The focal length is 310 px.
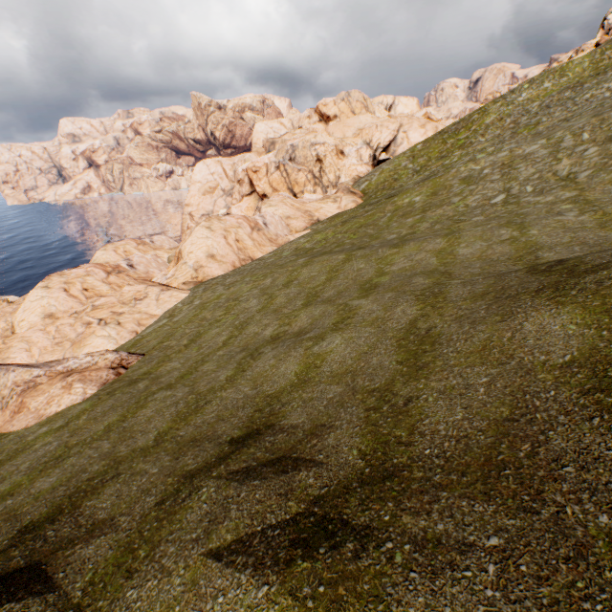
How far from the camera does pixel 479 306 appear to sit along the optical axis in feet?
26.3

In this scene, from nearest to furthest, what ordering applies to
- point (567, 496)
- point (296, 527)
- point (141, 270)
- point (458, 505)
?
point (567, 496) < point (458, 505) < point (296, 527) < point (141, 270)

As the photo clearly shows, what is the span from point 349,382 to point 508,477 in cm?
437

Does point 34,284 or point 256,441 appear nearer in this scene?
point 256,441

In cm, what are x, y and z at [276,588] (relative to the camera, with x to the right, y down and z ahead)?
(-29, 282, 305)

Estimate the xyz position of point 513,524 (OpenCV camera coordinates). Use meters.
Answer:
(2.06, 2.18, 3.05)

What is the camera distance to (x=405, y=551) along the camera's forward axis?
320 centimetres

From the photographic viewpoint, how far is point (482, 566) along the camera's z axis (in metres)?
2.82

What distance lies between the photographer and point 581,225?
13570mm

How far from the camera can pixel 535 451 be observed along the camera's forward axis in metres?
3.72

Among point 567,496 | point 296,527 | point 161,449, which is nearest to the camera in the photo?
point 567,496

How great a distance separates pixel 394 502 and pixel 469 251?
13709mm

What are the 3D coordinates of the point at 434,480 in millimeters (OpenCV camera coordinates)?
(1671, 2267, 3975)

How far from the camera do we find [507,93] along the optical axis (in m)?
52.5

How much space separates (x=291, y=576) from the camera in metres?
3.15

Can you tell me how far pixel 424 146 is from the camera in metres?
58.4

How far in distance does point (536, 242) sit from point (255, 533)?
1520 cm

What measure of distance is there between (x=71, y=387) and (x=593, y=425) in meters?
18.4

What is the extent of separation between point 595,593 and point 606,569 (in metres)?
0.23

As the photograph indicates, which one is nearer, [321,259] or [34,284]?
[321,259]

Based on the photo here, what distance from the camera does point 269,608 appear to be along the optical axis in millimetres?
2928

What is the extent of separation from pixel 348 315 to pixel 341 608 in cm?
958

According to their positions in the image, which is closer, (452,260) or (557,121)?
(452,260)
